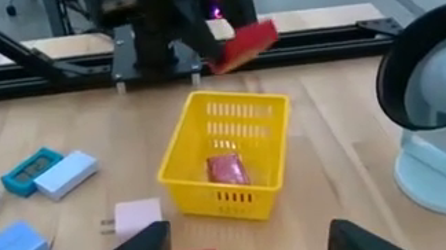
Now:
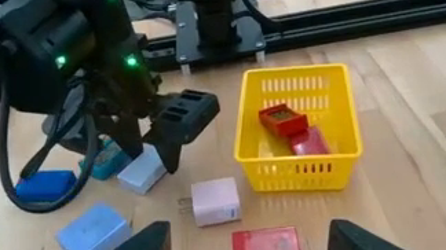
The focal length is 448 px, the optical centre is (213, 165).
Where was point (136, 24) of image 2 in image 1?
[77, 38]
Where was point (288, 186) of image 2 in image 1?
[212, 211]
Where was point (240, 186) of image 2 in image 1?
[165, 207]
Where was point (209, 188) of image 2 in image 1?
[134, 209]
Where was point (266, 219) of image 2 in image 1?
[189, 242]
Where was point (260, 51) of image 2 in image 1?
[196, 73]
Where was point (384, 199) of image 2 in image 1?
[304, 224]
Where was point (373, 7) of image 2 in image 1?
[306, 37]
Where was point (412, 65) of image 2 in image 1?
[338, 95]
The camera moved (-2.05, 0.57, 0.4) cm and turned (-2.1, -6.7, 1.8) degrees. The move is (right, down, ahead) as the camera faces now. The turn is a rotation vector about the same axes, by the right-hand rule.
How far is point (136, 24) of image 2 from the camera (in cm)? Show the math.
Match in image 1: (77, 38)
Lens distortion: small
Corrected for the turn = (77, 38) rotated by (2.1, 6.7, -1.8) degrees = (127, 27)
Shift in x = 127 - 136 = -9 px, too small to triangulate
Estimated depth ≈ 76.9 cm
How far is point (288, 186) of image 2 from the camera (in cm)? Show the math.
Match in image 1: (212, 211)
Lens distortion: small
Corrected for the turn = (212, 211) rotated by (2.1, 6.7, -1.8) degrees = (266, 194)
Shift in x = 266 - 288 = -22 px
Pixels from centre = 266 - 213 = 53 px
Depth = (focal length * move right - pixels from centre * move ahead) / shift = (448 * (-2.05) - 53 * 0.4) / (-22) = (-918.4 - 21.2) / (-22) = -939.6 / (-22) = 42.7 cm
